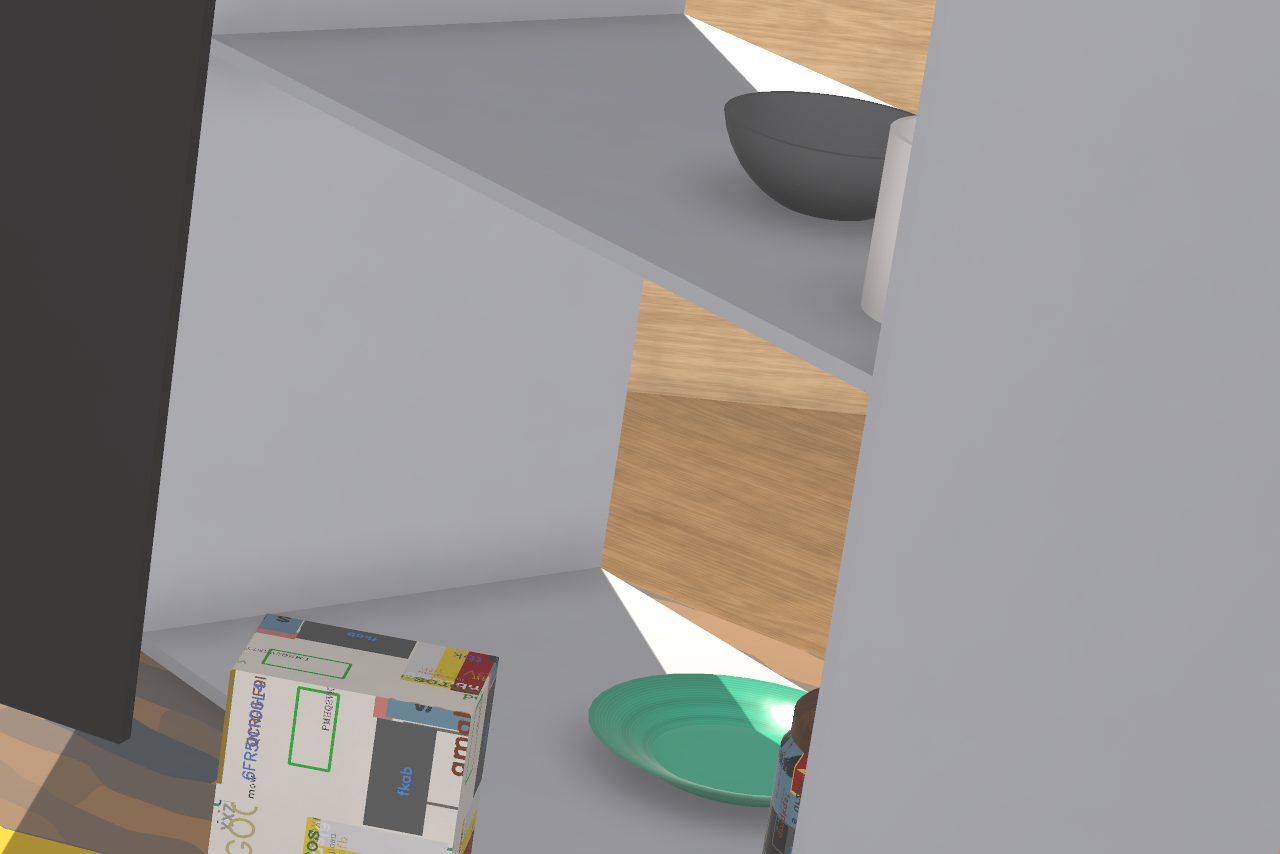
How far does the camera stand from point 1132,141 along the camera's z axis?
1.812 meters

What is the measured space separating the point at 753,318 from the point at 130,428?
0.855 ft

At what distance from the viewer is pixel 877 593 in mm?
1811

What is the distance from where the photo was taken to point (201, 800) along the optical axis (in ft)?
6.810

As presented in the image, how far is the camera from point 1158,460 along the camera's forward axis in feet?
6.205

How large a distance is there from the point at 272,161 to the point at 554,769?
1.086ft

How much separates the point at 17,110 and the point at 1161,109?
467mm

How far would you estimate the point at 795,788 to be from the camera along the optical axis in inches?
76.43

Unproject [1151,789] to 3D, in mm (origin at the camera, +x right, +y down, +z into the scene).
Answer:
(227, 161, 1965)

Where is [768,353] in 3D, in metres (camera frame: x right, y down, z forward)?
(0.152, -0.087, 5.245)

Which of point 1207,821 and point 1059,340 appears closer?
point 1059,340

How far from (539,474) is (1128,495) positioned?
54.8 cm

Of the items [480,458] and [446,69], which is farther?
[480,458]

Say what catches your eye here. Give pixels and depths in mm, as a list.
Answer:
- plate [699, 731]: 2210 mm

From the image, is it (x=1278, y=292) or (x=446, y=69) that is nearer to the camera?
(x=1278, y=292)

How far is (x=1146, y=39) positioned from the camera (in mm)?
1797

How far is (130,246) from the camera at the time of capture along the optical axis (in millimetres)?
1785

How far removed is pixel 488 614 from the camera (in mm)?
2329
